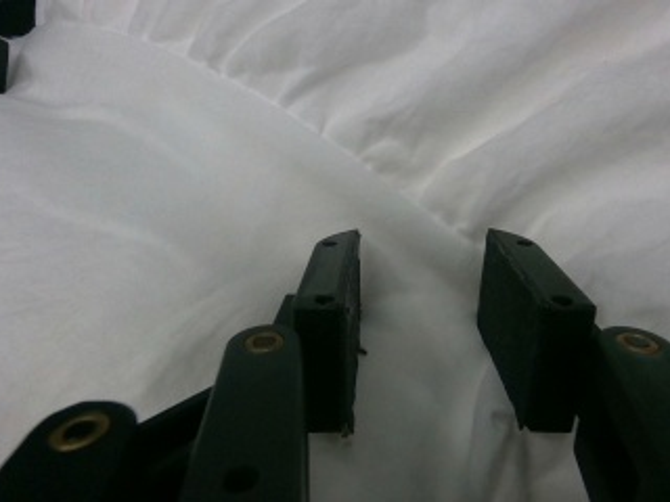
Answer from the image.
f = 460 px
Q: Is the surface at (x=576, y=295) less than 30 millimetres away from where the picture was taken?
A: No.
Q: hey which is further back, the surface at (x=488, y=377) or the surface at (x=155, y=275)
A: I think the surface at (x=155, y=275).
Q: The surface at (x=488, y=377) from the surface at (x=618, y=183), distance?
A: Close to 66 millimetres.
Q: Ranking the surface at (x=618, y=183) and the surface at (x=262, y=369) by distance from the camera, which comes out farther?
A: The surface at (x=618, y=183).
